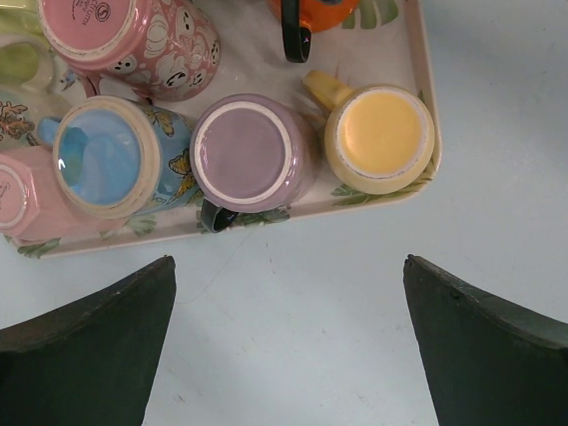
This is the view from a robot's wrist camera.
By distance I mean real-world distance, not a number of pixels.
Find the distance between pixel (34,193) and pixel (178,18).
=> approximately 6.4 inches
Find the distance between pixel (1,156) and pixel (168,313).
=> approximately 9.2 inches
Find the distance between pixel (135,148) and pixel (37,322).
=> approximately 7.3 inches
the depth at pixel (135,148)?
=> approximately 10.1 inches
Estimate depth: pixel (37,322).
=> approximately 3.5 inches
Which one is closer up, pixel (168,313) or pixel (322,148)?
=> pixel (168,313)
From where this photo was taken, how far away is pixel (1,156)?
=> approximately 11.4 inches
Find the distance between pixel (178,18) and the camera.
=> approximately 11.0 inches
